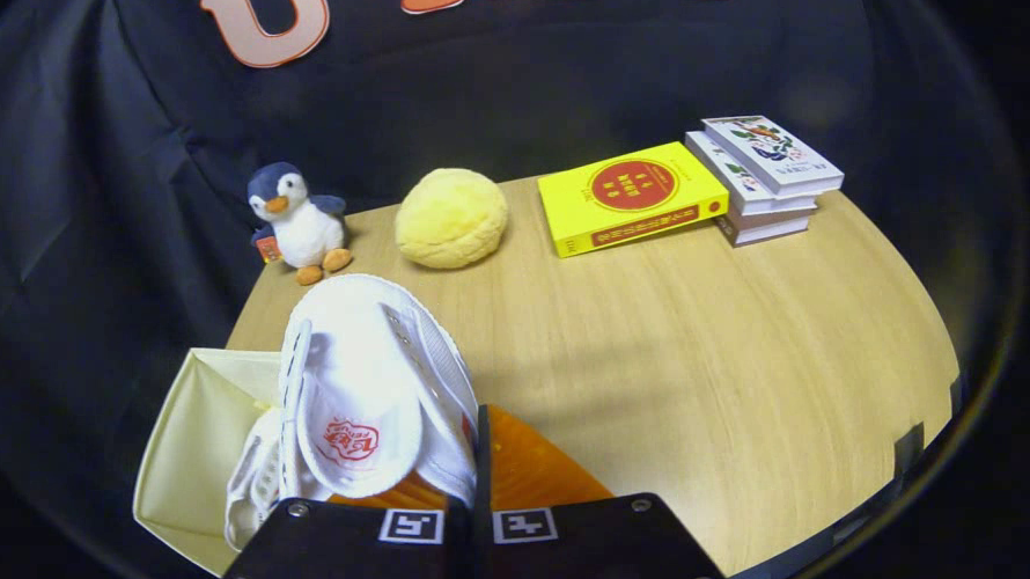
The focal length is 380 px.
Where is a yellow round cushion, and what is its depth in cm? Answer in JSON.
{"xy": [453, 209], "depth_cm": 49.5}
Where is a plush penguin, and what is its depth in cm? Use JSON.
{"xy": [303, 214], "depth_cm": 57.0}
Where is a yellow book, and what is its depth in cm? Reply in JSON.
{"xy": [627, 197], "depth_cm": 49.7}
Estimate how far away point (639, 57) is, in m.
0.544
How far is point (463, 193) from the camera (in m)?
0.501
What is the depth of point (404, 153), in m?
0.746
